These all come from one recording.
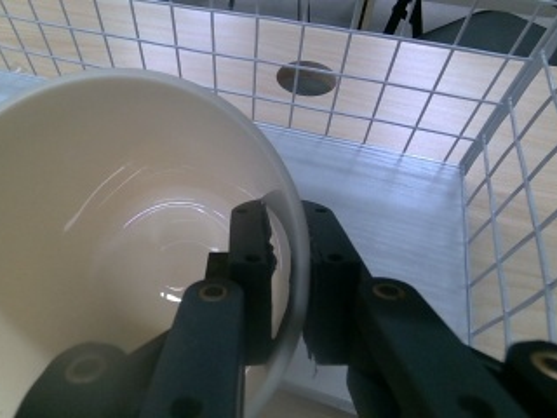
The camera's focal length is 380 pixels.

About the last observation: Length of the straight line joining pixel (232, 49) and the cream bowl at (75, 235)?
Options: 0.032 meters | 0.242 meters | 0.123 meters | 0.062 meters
0.242 meters
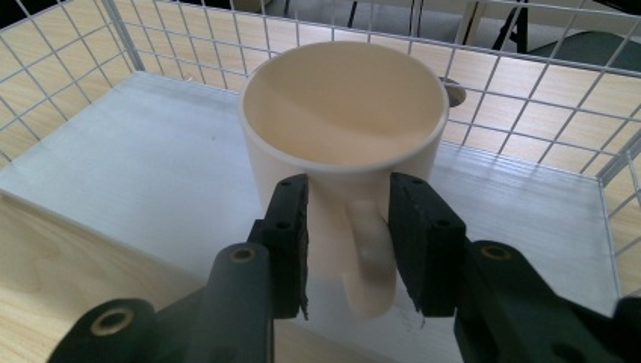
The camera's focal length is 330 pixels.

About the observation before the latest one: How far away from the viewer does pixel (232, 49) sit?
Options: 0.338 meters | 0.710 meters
0.338 meters
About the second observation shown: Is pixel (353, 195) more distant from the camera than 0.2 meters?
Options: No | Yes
No
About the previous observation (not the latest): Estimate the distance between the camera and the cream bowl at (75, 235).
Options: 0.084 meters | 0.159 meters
0.159 meters
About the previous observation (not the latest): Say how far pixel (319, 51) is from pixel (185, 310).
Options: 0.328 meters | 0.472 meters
0.328 meters
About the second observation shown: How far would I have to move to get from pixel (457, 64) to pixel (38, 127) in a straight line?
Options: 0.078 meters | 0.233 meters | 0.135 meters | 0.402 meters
0.402 meters
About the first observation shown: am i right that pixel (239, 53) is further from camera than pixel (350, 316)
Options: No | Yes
Yes
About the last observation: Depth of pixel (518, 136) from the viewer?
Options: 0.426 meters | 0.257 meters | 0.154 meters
0.257 meters
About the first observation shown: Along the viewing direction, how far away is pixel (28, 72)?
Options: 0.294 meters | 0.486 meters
0.294 meters
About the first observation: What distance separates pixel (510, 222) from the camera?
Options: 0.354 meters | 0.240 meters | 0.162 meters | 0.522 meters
0.240 meters
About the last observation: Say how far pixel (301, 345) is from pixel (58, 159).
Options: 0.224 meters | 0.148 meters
0.224 meters
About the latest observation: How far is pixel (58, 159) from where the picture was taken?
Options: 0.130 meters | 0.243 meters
0.243 meters
